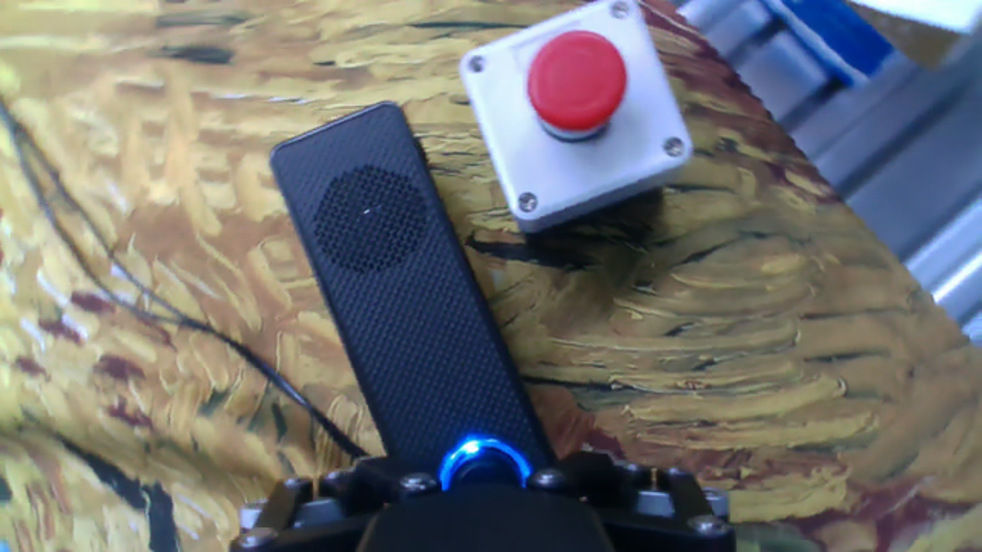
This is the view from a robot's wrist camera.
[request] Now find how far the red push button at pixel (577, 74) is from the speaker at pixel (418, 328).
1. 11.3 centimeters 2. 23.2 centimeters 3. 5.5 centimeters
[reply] 1
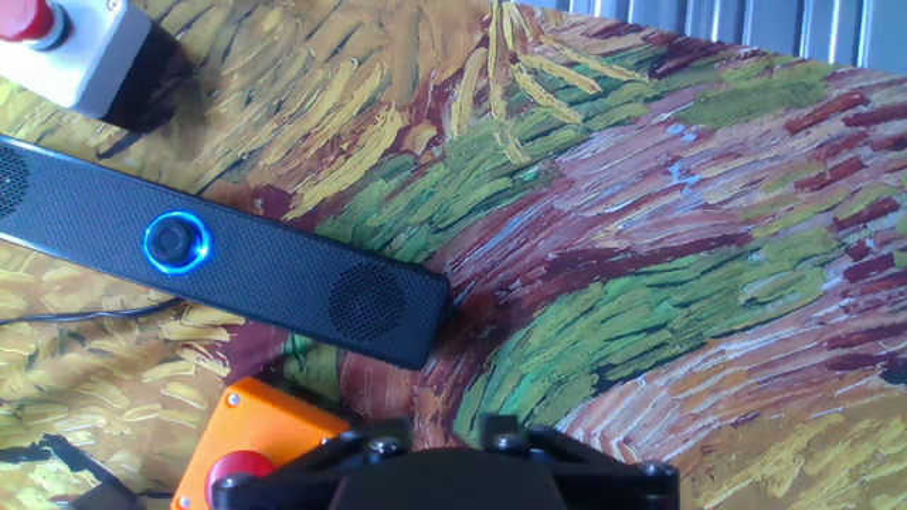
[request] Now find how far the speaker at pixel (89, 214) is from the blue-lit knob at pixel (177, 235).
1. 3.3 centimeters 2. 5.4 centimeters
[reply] 2
